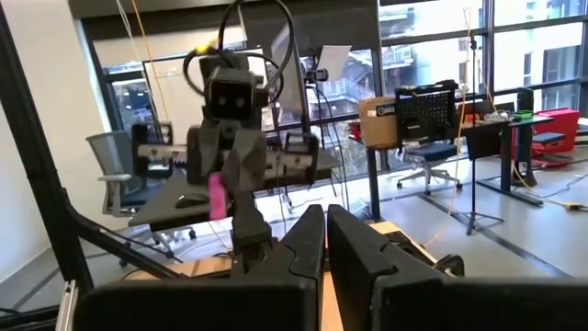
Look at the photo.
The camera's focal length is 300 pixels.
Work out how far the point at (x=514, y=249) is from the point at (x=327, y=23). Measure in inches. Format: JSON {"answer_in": 113.7}
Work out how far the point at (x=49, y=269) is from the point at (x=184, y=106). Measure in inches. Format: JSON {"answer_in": 77.5}
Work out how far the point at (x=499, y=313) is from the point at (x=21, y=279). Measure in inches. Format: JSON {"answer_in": 146.9}
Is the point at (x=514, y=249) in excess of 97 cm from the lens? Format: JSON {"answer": true}
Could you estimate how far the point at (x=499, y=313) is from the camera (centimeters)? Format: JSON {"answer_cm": 3.5}
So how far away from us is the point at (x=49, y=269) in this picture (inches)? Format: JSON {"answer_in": 107.4}
